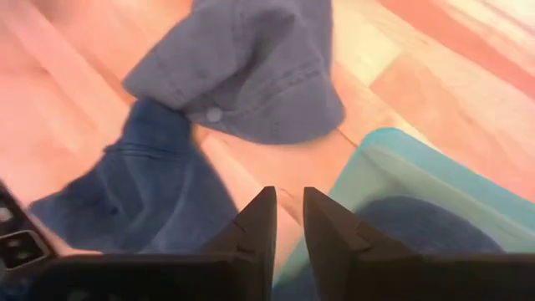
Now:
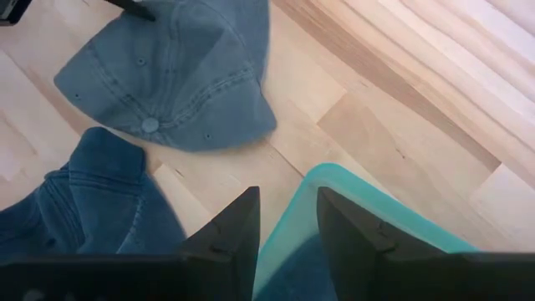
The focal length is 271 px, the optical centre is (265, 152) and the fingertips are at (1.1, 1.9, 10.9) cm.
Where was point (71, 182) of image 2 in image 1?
[125, 153]
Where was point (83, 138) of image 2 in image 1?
[132, 110]
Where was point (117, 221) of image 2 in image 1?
[170, 188]
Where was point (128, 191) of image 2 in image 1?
[176, 159]
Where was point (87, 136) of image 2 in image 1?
[136, 108]
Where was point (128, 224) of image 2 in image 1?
[179, 191]
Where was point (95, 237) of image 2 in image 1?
[152, 203]
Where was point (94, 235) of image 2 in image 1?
[150, 201]
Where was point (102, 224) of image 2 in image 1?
[157, 191]
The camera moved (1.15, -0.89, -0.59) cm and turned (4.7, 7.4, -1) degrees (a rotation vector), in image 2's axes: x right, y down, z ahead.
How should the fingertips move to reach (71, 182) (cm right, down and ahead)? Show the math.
Same point in image 1: (125, 153)
Lens distortion: small
With the camera's turn undone = (125, 153) rotated by (-4.7, -7.4, 1) degrees = (76, 173)
Parallax in y = 173 − 182 = -9 px, too small to triangulate
Depth ≈ 22.9 cm
Right of the camera ≈ -16.6 cm
Down from the camera ≈ 2.6 cm
From the fingertips = (right, down, depth) − fingertips = (-16.6, 2.6, 22.9) − (1.1, 1.9, 10.9) = (-17.7, 0.7, 12.0) cm
Between the fingers? no
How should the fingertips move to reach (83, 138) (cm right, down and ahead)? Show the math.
Same point in image 1: (132, 110)
Lens distortion: small
With the camera's turn undone = (132, 110) rotated by (-4.7, -7.4, 1) degrees = (88, 127)
Parallax in y = 127 − 138 = -11 px
Pixels from centre = 127 − 152 = -25 px
Depth = (focal length × move down − pixels from centre × move ahead) ÷ parallax = (271 × (-0.89) − (-25) × (-0.59)) ÷ (-11) = (-241.19 − 14.75) ÷ (-11) = -255.94 ÷ (-11) = 23.3 cm
Right of the camera ≈ -15.9 cm
Down from the camera ≈ -1.2 cm
From the fingertips = (right, down, depth) − fingertips = (-15.9, -1.2, 23.3) − (1.1, 1.9, 10.9) = (-17.0, -3.1, 12.4) cm
Between the fingers? no
